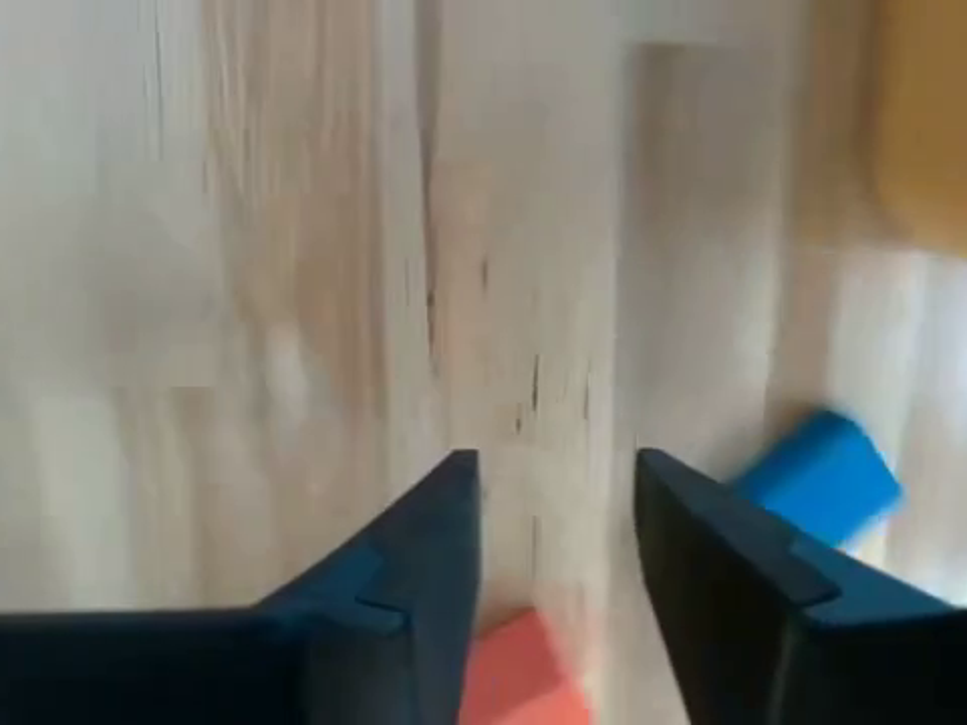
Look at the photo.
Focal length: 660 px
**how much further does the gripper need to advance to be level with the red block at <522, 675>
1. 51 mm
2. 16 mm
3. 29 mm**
3.

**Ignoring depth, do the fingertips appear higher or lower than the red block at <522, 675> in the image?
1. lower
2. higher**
2.

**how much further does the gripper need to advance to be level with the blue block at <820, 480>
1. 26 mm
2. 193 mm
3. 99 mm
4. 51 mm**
4.

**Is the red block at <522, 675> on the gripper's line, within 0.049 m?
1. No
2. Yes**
1.

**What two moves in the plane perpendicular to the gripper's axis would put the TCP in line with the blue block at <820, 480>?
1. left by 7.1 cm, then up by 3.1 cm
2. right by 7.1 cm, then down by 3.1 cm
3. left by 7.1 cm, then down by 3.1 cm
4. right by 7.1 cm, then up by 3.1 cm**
2.

